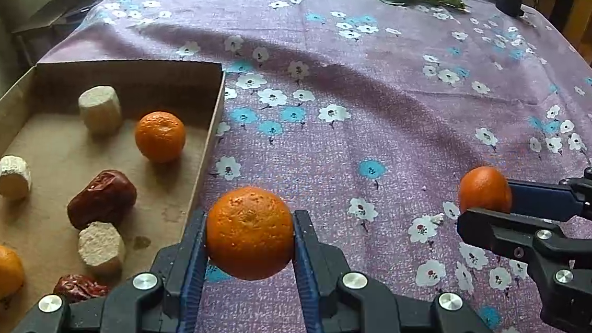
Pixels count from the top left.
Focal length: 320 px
Answer farther or closer: relative to the camera, which way must the orange at (249, 239) move to reach the cardboard tray at (34, 124)?
Answer:
farther
Relative to the camera, is the orange at (249, 239) closer or farther than the purple flowered cloth at (362, 107)?
Answer:
closer
From the camera's view, to reach the cardboard tray at (34, 124), which way must the purple flowered cloth at (362, 107) travel horizontally?
Answer:
left
Direction check: does moving the cardboard tray at (34, 124) to the orange at (249, 239) mean going left or right in the image?
Answer:
right
Is the width of the orange at (249, 239) greater than 0.78in?
Answer:
yes
